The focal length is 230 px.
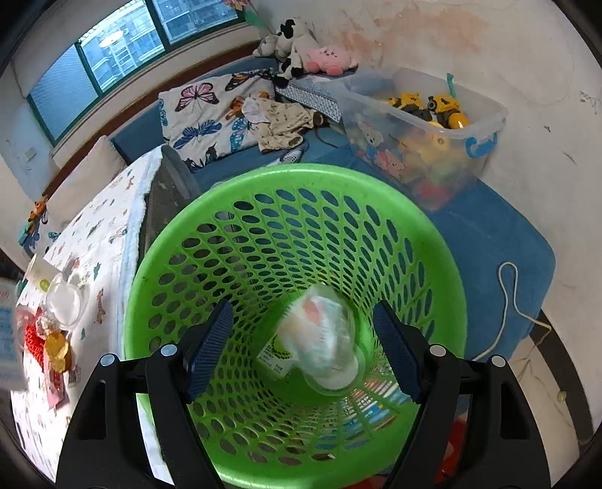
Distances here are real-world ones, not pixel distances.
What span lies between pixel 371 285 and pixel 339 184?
13.6 centimetres

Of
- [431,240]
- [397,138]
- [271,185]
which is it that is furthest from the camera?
[397,138]

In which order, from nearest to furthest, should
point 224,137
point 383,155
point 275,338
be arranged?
1. point 275,338
2. point 383,155
3. point 224,137

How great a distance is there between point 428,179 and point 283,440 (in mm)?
533

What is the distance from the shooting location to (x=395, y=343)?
85mm

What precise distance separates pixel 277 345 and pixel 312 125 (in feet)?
2.684

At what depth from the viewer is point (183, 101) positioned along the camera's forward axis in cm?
84.2

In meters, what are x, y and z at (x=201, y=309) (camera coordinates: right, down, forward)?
(-0.120, 0.079, 0.249)

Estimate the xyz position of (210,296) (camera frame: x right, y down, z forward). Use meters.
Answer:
(-0.113, 0.067, 0.265)

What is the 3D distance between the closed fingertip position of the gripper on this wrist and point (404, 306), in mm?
116

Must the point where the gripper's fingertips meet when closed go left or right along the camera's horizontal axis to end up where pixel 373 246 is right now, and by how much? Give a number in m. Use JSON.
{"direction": "right", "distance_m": 0.070}

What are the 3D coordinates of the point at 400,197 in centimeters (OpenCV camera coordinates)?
(7.8, -3.6, 17.3)

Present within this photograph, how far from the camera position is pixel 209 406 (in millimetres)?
159

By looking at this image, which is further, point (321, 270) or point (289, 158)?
point (289, 158)

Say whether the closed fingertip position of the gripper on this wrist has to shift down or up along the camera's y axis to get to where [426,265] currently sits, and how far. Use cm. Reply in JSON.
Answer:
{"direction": "up", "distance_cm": 2.0}

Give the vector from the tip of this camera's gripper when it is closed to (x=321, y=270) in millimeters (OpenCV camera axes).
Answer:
(26, 3, 201)

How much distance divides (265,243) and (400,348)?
229mm

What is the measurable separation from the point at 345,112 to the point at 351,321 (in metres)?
0.567

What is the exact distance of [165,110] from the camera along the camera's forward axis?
33.19 inches

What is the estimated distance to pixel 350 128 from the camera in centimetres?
63.1

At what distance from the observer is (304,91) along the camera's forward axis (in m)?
0.860

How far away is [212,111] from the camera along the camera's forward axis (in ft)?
2.940

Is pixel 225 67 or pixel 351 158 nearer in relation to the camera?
pixel 351 158

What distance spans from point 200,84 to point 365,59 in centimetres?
75.6

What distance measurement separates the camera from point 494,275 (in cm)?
37.0

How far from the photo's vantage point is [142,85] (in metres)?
1.128

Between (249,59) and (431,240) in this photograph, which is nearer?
(431,240)
